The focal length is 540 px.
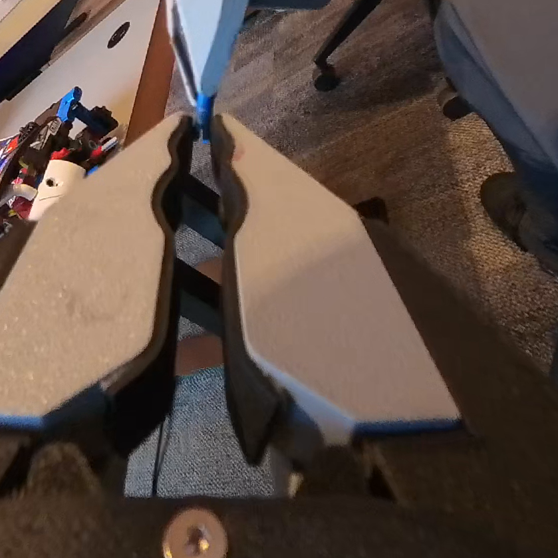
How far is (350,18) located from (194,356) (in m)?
0.851

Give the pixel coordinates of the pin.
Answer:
(205, 106)

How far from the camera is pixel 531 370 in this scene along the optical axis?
7.9 centimetres

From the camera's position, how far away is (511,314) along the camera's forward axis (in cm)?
88.0

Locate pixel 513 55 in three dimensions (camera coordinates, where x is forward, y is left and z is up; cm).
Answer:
(35.3, -15.1, 15.0)

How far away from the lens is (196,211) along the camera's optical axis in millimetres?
778

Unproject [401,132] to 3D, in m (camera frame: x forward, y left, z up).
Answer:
(1.136, -0.250, 0.320)

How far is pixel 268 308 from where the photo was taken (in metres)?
0.081

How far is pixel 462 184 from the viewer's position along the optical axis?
39.62 inches

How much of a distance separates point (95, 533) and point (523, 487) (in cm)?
4.5

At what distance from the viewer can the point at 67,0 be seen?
57.6cm

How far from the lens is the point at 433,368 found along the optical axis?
0.254ft

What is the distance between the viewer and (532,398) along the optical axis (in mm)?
76
